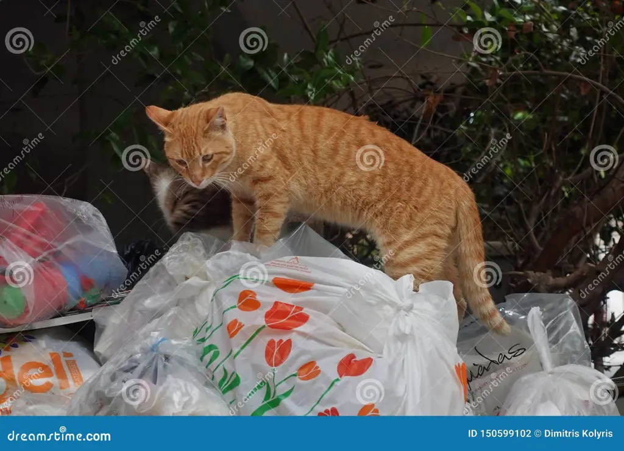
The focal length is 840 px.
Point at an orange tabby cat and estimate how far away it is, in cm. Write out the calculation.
Position in the image: (336, 185)
Edge pixels: (148, 108), (483, 250)
Size in the image = √((483 - 148)² + (250 - 108)²) = 364 px
True size ≈ 46.0 cm
Depth = focal length · true size / size in the image = 840 · 46.0 / 364 = 106.2 cm
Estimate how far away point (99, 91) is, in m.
1.190
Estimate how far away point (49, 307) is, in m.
0.971
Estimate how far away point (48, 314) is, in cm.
97.5
